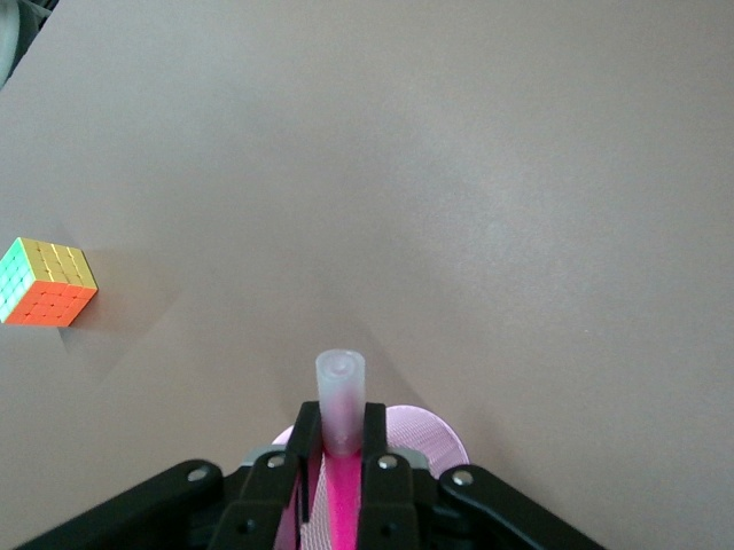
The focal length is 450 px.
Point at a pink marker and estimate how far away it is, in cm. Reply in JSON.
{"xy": [342, 395], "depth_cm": 13.6}
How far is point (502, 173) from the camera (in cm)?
28.0
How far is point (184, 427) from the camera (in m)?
0.367
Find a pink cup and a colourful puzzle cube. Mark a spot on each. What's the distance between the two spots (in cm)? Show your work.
Pink cup: pixel (427, 438), depth ≈ 24.3 cm
Colourful puzzle cube: pixel (48, 283), depth ≈ 40.5 cm
Offset in the image plane ≈ 33.7 cm
Depth offset = 40.5 − 24.3 = 16.2 cm
Total distance = √(offset in the image plane² + depth offset²) = √(33.7² + 16.2²) = 37.4 cm
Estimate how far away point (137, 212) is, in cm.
43.6
